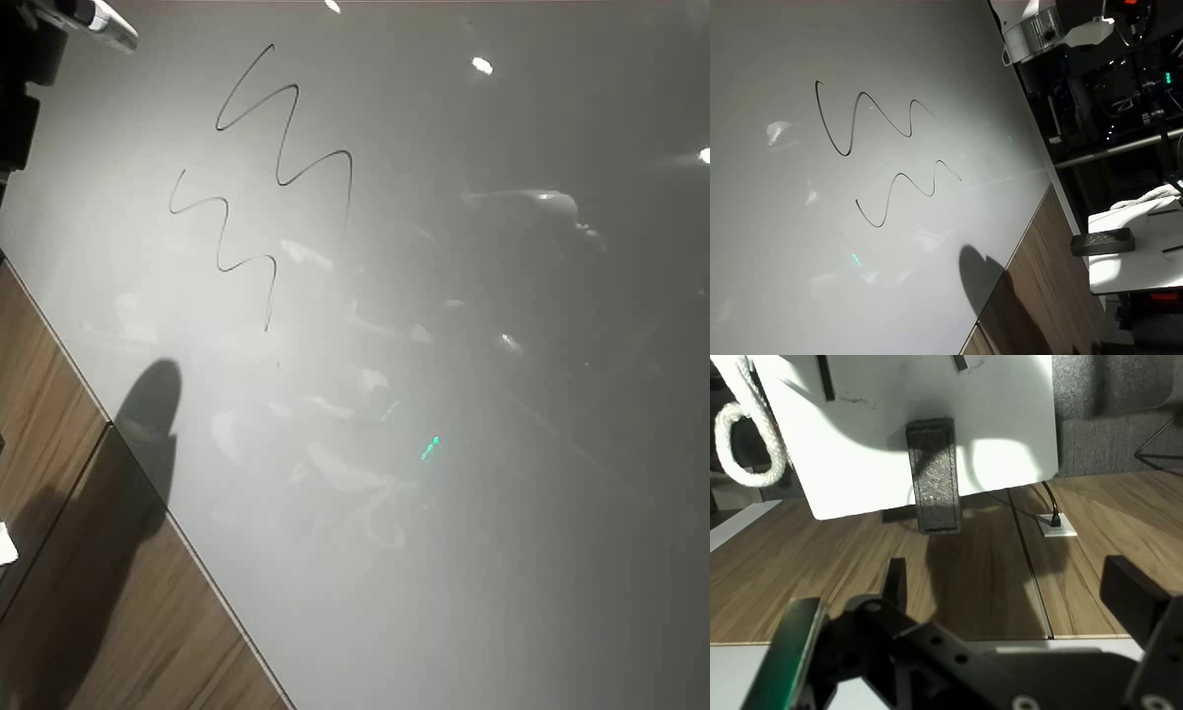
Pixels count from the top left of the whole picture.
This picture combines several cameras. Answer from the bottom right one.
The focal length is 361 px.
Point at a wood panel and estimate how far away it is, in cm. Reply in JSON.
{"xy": [862, 567], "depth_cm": 90.2}
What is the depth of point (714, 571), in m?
0.974
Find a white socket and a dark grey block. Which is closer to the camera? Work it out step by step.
White socket: pixel (1059, 532), depth ≈ 96.1 cm
Dark grey block: pixel (936, 483), depth ≈ 38.6 cm
Comparison: 38.6 < 96.1
Closer: dark grey block
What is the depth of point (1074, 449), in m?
1.347
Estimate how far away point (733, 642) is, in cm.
68.8
